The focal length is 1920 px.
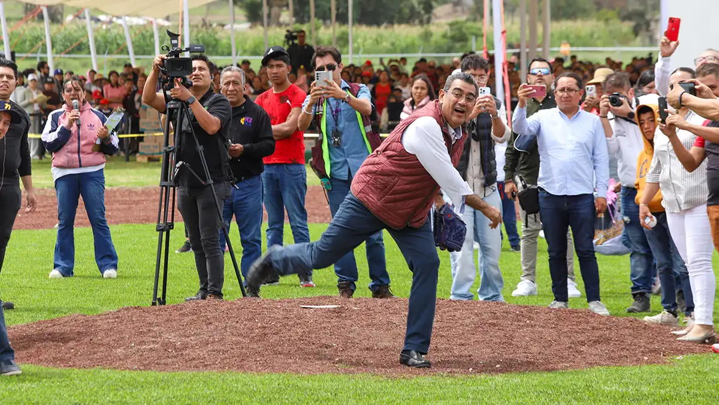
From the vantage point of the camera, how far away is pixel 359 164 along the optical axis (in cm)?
1859

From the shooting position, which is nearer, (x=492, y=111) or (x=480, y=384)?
(x=480, y=384)

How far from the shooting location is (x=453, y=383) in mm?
12204

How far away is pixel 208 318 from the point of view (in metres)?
15.1

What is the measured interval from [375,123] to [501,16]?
13932 millimetres

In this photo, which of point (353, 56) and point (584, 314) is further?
point (353, 56)

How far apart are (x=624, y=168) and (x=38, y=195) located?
22.5 m

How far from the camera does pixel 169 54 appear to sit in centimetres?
1588

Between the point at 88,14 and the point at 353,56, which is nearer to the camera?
the point at 88,14

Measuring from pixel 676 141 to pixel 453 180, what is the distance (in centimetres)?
240

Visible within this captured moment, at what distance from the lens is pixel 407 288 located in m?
21.2

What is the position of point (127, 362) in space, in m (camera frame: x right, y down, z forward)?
(-1.59, 1.09, 13.20)

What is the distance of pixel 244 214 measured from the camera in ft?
67.2

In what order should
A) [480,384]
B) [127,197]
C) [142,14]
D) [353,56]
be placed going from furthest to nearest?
[353,56], [142,14], [127,197], [480,384]

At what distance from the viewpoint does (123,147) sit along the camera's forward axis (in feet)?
189

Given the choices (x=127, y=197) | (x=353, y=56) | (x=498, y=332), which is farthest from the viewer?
(x=353, y=56)

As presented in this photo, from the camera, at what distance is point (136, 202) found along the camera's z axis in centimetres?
3861

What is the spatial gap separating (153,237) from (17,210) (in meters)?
14.0

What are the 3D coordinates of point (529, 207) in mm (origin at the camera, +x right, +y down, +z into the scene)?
(1672, 47, 18946)

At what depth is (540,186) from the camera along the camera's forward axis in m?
18.3

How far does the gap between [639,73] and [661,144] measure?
42.0 m

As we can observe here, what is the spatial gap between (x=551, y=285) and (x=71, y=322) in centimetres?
700

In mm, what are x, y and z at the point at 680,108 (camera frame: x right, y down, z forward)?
(2282, -669, 13686)
